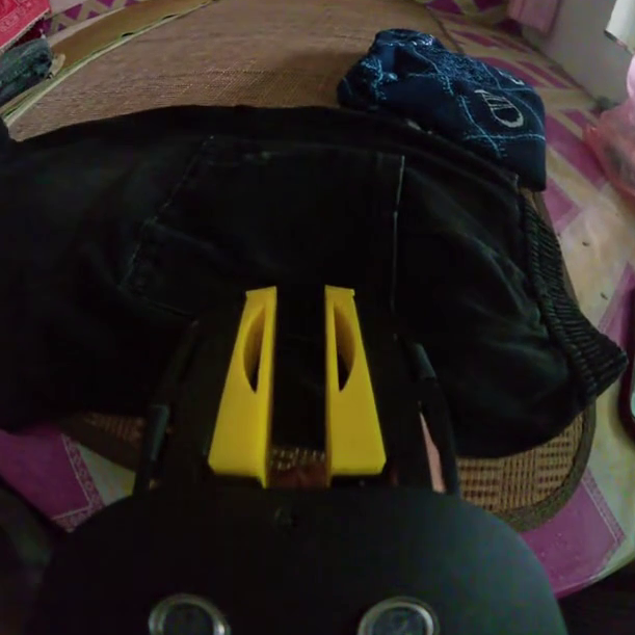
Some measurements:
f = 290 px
Input: Tell me how far into the scene point column 324, row 86 sits, measured from the camera. (in cm) Just the number.
Output: 35.7
Input: Tell me how far into the scene point column 444, row 134 sits, measured from the camera. (in cm) Just the number.
Output: 29.0
Input: Tell me how far into the scene point column 378, row 85 sits, measured from the camera. (in cm) Just the number.
Output: 29.0
Input: Tell me how far into the scene point column 146, row 74 sits, measured from the camera. (in cm) Just the number.
Output: 39.1
Input: Tell me how far into the scene point column 339, row 67 sits, measured from the camera. (in cm) Just the number.
Output: 39.7
Input: Tell me how far into the scene point column 464, row 122 sits, measured from the camera. (in cm) Just the number.
Output: 28.3
Input: Please compute the straight-line distance between point column 324, row 86 and point column 378, row 85. (in cm) Just the number.
Output: 11.0
